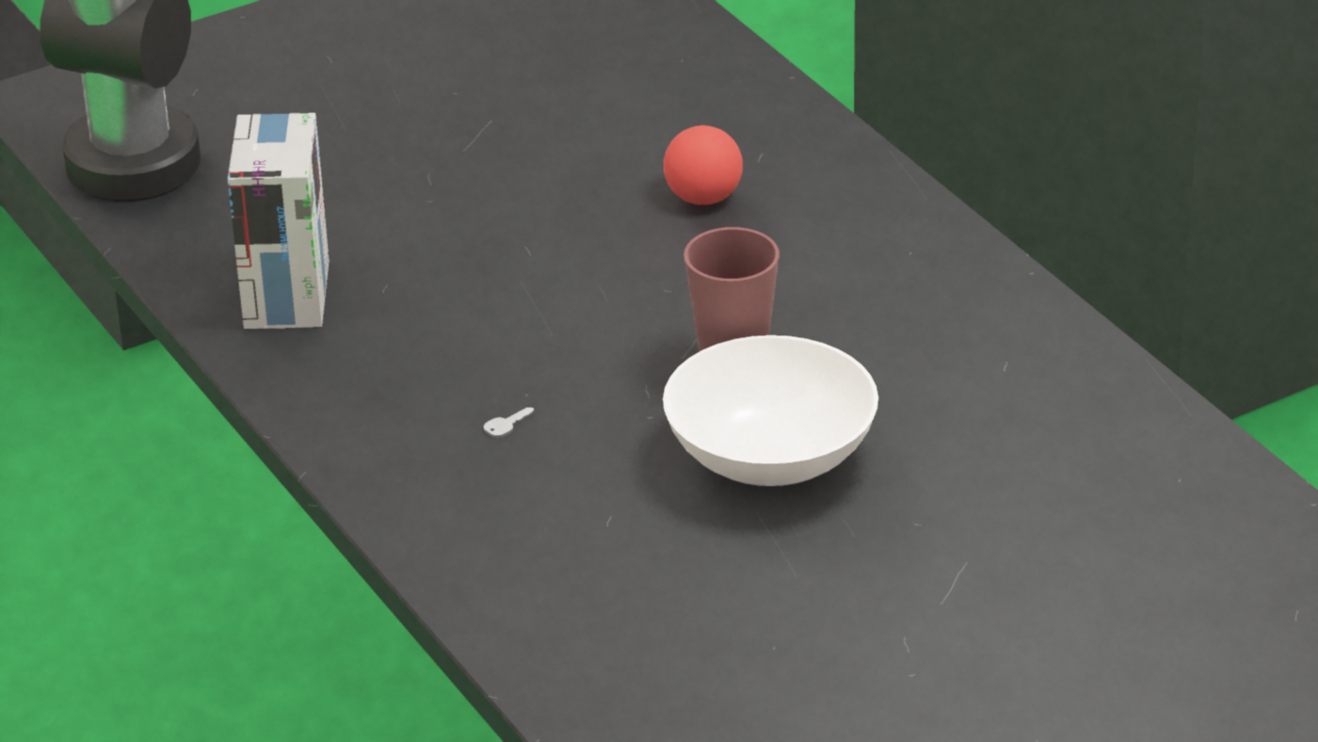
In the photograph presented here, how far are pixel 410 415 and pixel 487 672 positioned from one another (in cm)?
33.9

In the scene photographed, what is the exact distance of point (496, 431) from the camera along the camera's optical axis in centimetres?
310.4

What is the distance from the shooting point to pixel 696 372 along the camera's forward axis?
3.095 metres

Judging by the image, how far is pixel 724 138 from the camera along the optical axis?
3344 mm

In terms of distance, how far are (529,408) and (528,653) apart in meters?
0.311

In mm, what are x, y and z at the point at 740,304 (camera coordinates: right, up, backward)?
(67, 55, -3102)

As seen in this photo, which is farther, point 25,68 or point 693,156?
point 25,68

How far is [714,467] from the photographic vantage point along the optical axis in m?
3.005

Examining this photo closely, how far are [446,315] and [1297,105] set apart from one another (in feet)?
4.054

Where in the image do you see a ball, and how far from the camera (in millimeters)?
(702,165), 3328 millimeters

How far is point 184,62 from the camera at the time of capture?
359.7 cm

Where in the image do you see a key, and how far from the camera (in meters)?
(506,425), 3.111 meters

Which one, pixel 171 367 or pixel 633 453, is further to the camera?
pixel 171 367

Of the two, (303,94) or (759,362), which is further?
(303,94)

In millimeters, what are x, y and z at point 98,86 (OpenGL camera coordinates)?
(-502, 255, -3362)

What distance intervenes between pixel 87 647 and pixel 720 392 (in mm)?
1164

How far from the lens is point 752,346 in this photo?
10.215ft

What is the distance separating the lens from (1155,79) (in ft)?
13.293

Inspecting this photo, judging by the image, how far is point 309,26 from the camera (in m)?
3.645
